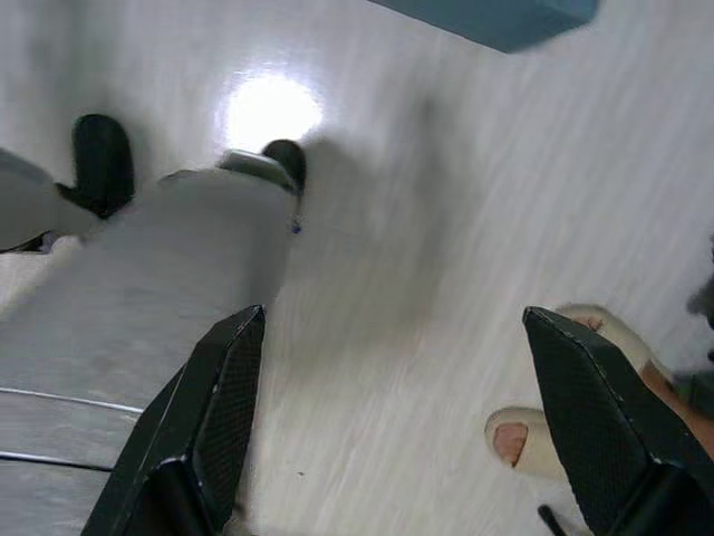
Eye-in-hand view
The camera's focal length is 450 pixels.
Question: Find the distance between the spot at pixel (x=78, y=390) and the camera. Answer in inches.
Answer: Maybe 4 inches.

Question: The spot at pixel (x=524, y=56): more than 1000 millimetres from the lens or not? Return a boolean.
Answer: False

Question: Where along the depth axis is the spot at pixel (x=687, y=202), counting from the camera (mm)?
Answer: 617 millimetres or so.

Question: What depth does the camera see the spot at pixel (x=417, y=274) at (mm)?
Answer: Around 632 millimetres.

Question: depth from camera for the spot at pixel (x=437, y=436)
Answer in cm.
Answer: 72 centimetres, roughly.

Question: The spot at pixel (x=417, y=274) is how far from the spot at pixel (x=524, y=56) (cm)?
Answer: I'd say 30 centimetres.

